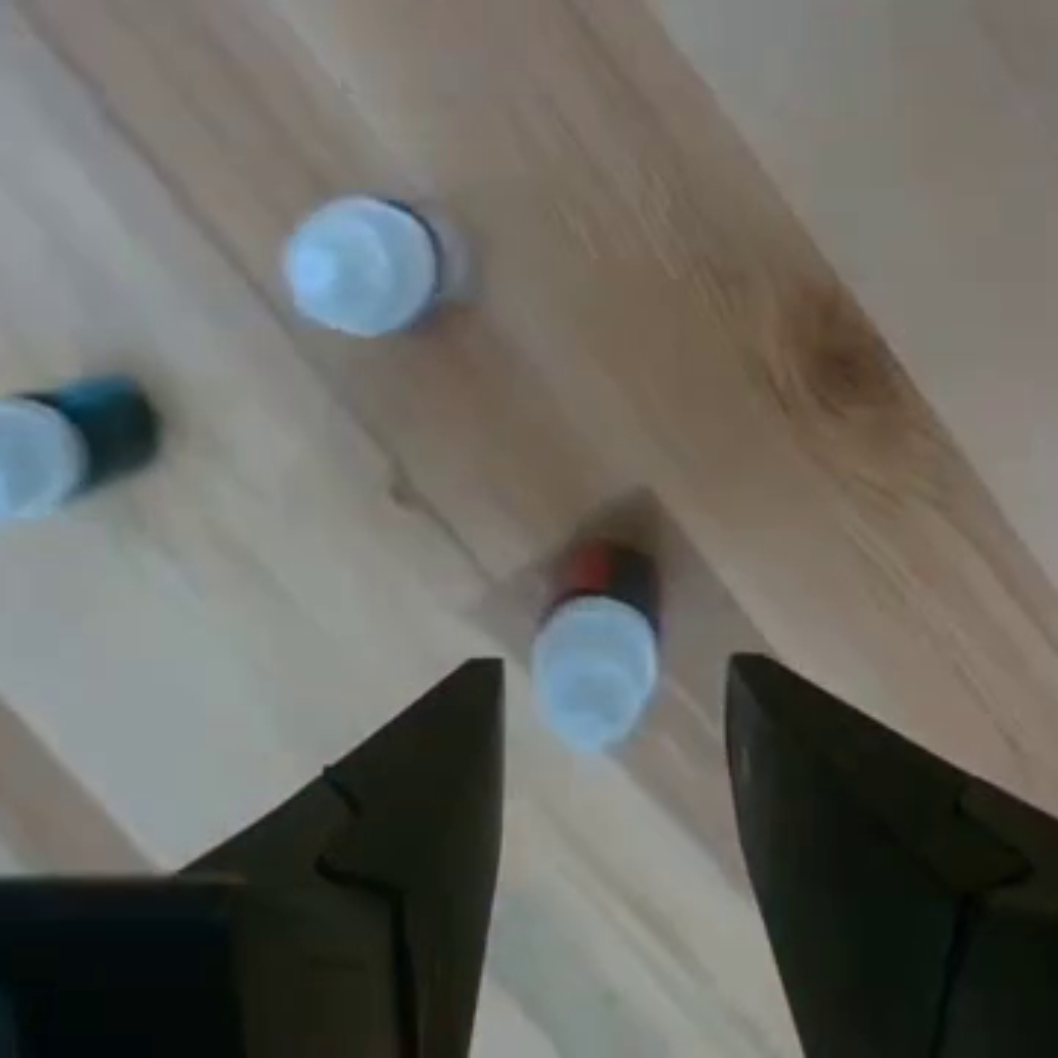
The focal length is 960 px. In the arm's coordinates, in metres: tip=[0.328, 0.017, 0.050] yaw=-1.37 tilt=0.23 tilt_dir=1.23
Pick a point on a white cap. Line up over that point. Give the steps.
White cap: at (598, 636)
Spot straight below the gripper: (644, 640)
Error right in the image: about -0.006 m
Error up in the image: about 0.001 m
Image right, in the arm's axes = (cos(yaw), sin(yaw)) = (cos(-1.37), sin(-1.37)) = (0.199, -0.980)
Image up, in the arm's axes = (-sin(yaw), cos(yaw)) = (0.980, 0.199)
Move = error right * image right + error up * image up = -0.006 * (0.199, -0.980) + 0.001 * (0.980, 0.199) = (0.000, 0.006) m
New position = tip + move = (0.328, 0.017) + (0.000, 0.006) = (0.328, 0.023) m
Distance to move = sqrt(0.000^2 + 0.006^2) = 0.006 m
Lined up before the move (within 0.02 m)? 0.006 < 0.02, so yes
